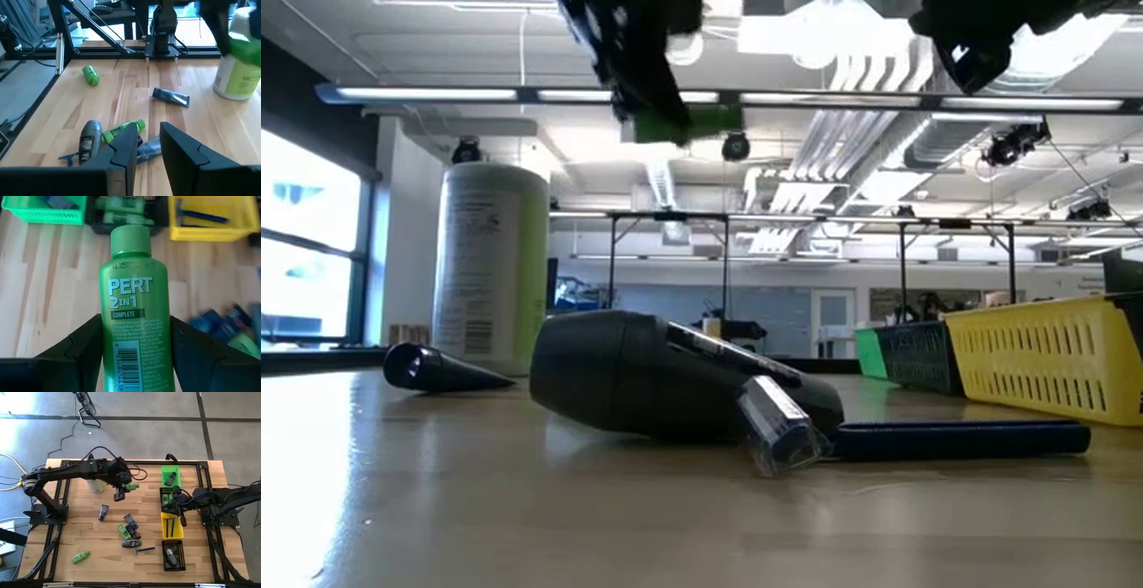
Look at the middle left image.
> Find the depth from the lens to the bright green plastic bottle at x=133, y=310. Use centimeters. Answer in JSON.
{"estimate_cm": 8.4}
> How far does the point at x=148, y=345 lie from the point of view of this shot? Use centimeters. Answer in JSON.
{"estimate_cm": 8.3}
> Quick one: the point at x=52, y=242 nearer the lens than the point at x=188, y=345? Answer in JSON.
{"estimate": false}
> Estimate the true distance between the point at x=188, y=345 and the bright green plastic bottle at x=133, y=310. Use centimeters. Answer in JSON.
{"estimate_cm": 2.9}
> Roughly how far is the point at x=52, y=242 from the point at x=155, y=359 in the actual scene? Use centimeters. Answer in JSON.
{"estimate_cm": 34.8}
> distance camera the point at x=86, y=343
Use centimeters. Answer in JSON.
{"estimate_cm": 6.8}
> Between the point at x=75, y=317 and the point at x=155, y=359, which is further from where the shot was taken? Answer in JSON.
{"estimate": "point at x=75, y=317"}
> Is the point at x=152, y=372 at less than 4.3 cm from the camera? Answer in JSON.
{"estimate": false}
